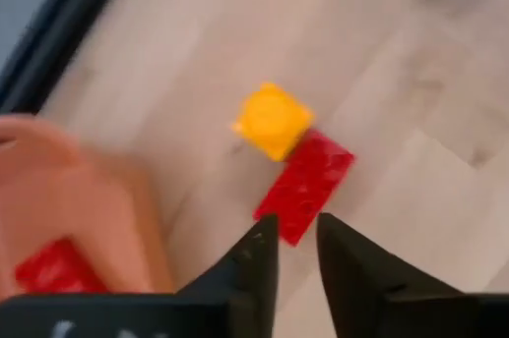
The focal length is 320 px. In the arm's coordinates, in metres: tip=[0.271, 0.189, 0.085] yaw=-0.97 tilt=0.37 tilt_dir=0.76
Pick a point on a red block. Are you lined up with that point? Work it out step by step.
Red block: pixel (319, 160)
Spot straight below the gripper: (296, 214)
Gap right in the picture: about 0.012 m
Gap up in the picture: about 0.028 m
Picture right, in the arm's axes = (cos(yaw), sin(yaw)) = (cos(-0.97), sin(-0.97)) = (0.565, -0.825)
Picture up, in the arm's axes = (-sin(yaw), cos(yaw)) = (0.825, 0.565)
Move = gap right * picture right + gap up * picture up = 0.012 * (0.565, -0.825) + 0.028 * (0.825, 0.565) = (0.030, 0.006) m
Goal = tip + move = (0.271, 0.189) + (0.030, 0.006) = (0.301, 0.195) m
Distance to move = sqrt(0.030^2 + 0.006^2) = 0.031 m
Lined up (within 0.02 m)? 0.031 >= 0.02, so no
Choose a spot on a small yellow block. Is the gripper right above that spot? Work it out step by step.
Small yellow block: pixel (275, 119)
Spot straight below the gripper: (296, 214)
Gap right in the picture: about -0.011 m
Gap up in the picture: about 0.048 m
Picture right, in the arm's axes = (cos(yaw), sin(yaw)) = (cos(-0.97), sin(-0.97)) = (0.565, -0.825)
Picture up, in the arm's axes = (-sin(yaw), cos(yaw)) = (0.825, 0.565)
Move = gap right * picture right + gap up * picture up = -0.011 * (0.565, -0.825) + 0.048 * (0.825, 0.565) = (0.033, 0.036) m
Goal = tip + move = (0.271, 0.189) + (0.033, 0.036) = (0.304, 0.225) m
Distance to move = sqrt(0.033^2 + 0.036^2) = 0.049 m
Lined up (within 0.02 m)? 0.049 >= 0.02, so no
